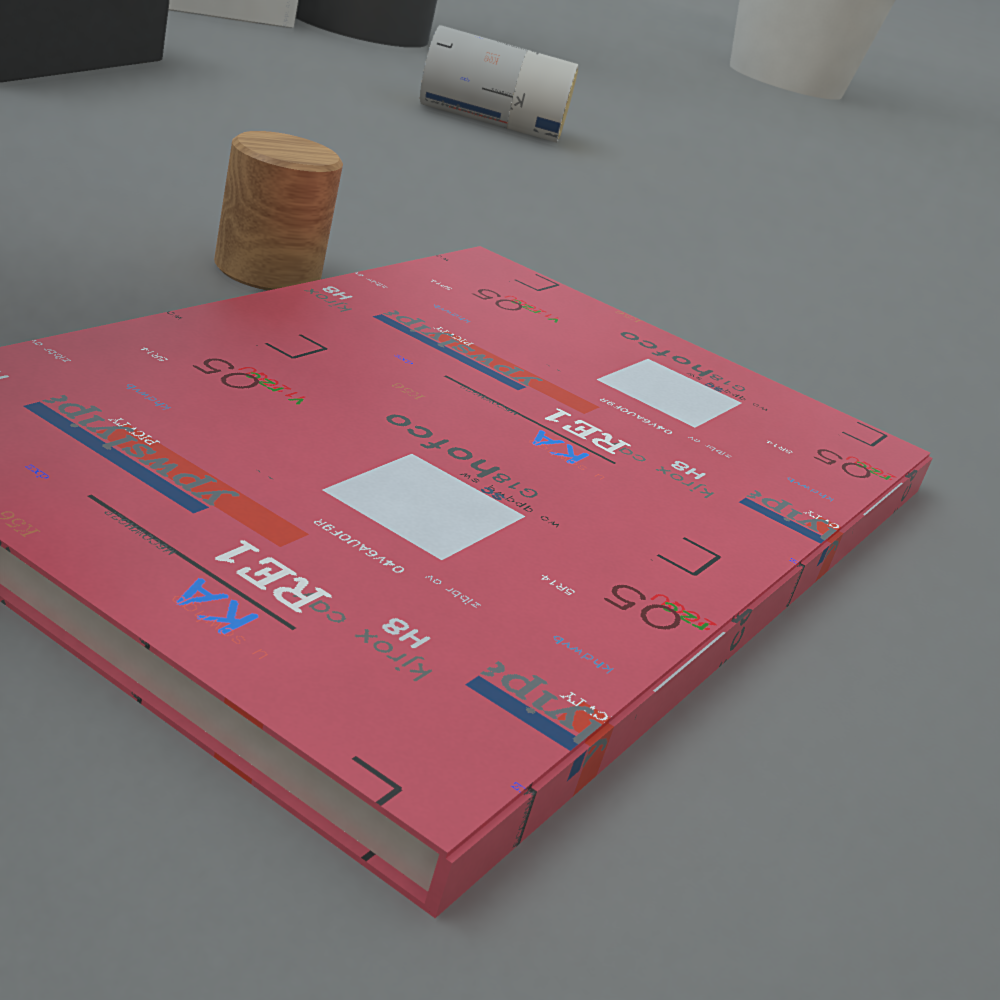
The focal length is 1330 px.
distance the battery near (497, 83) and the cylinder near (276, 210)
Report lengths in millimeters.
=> 248 millimeters
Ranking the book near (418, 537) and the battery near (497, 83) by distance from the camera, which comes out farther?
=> The battery
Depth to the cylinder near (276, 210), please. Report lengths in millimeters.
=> 327 millimeters
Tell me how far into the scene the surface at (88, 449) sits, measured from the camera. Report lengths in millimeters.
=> 226 millimeters
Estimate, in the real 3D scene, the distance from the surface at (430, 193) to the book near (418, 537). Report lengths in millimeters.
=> 251 millimeters
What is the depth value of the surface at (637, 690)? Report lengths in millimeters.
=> 203 millimeters
